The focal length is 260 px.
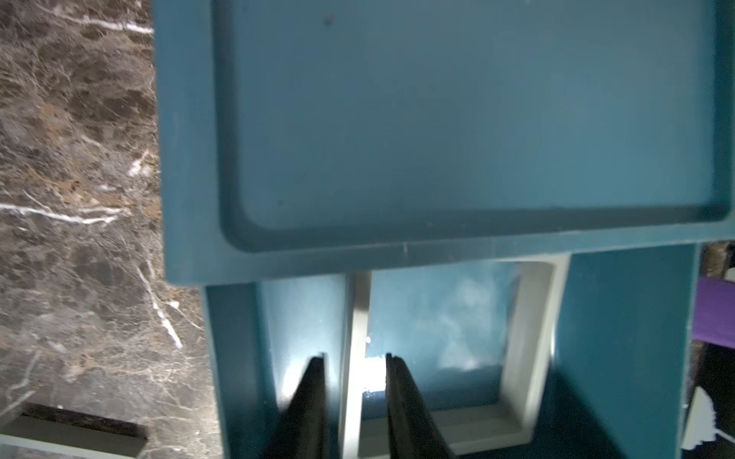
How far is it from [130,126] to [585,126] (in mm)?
337

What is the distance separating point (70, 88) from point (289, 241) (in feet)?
1.065

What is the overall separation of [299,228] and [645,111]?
11.5 cm

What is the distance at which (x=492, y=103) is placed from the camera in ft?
0.238

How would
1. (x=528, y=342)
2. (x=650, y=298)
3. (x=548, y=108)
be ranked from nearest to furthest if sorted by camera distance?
(x=548, y=108)
(x=650, y=298)
(x=528, y=342)

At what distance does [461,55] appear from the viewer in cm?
7.0

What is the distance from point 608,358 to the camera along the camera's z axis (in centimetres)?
13.4

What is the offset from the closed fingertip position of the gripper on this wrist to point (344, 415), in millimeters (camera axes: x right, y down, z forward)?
(-7, 27, 16)

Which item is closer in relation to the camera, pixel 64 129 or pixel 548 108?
pixel 548 108

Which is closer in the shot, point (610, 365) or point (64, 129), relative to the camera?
point (610, 365)

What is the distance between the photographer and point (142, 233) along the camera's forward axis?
24.9cm

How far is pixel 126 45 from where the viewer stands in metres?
0.243

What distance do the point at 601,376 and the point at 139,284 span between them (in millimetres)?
361

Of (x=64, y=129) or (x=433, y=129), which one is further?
(x=64, y=129)

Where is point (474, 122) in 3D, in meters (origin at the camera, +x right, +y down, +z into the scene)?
(0.032, -0.026, 0.071)

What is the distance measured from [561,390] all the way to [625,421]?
3.3 cm

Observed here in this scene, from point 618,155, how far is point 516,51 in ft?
0.152

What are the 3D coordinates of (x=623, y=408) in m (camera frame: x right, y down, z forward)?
(0.132, 0.088, 0.129)

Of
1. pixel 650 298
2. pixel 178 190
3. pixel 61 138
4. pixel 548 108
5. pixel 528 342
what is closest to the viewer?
pixel 178 190

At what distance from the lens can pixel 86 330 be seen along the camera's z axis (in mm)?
241

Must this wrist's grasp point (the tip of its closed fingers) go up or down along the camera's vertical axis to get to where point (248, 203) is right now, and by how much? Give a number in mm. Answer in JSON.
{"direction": "up", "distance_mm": 55}

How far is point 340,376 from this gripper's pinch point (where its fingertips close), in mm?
54

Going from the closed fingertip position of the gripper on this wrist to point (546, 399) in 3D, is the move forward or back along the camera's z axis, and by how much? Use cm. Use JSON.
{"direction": "forward", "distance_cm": 7.1}

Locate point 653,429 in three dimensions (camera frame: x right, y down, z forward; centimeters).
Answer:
(13.5, 8.9, 11.9)

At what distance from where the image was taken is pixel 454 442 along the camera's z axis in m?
0.142

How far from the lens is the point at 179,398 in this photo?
0.258m

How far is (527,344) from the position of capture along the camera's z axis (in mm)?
150
